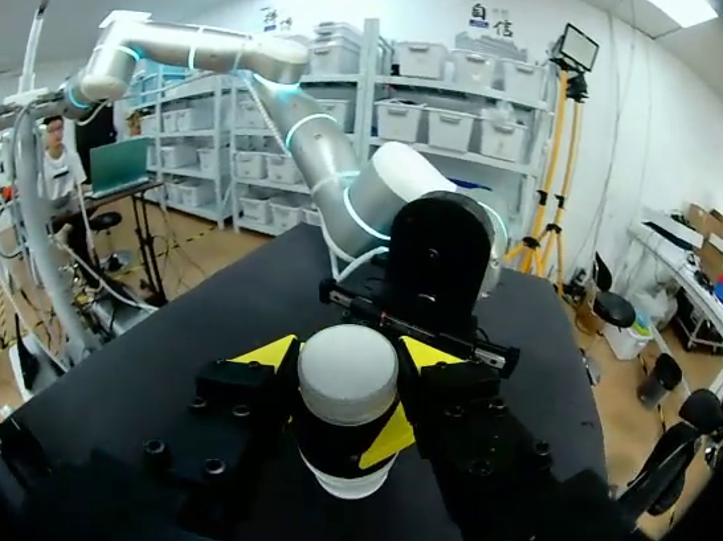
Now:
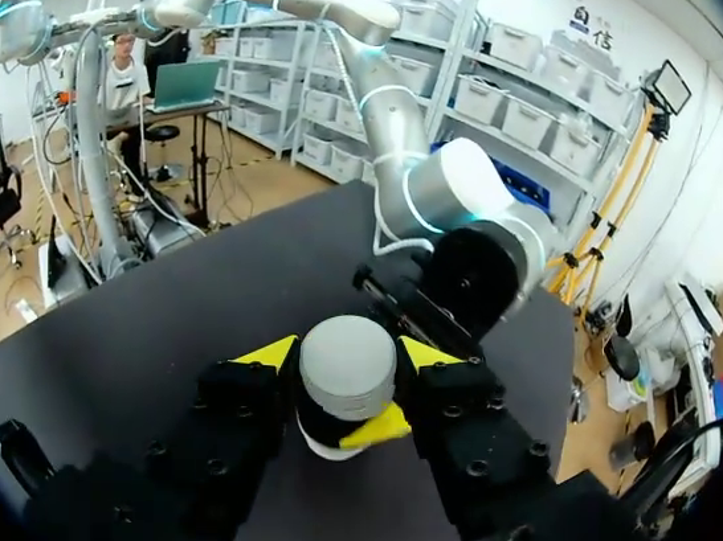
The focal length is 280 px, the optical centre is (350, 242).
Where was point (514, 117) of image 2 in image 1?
[437, 127]
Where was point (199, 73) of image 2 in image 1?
[129, 151]
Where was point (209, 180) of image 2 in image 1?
[160, 261]
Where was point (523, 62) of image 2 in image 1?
[433, 73]
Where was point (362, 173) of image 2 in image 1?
[305, 219]
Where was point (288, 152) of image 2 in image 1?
[229, 220]
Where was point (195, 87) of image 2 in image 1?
[128, 166]
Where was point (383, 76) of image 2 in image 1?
[303, 110]
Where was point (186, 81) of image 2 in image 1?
[118, 161]
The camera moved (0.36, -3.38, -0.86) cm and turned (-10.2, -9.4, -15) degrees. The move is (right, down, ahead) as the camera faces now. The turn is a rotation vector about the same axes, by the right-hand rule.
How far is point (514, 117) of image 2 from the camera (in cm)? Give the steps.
Same point in image 1: (437, 127)
Lens distortion: too large to triangulate
Estimated depth: about 124.8 cm
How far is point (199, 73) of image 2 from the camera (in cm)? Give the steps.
Same point in image 1: (129, 151)
Lens distortion: too large to triangulate
Estimated depth: about 103.8 cm
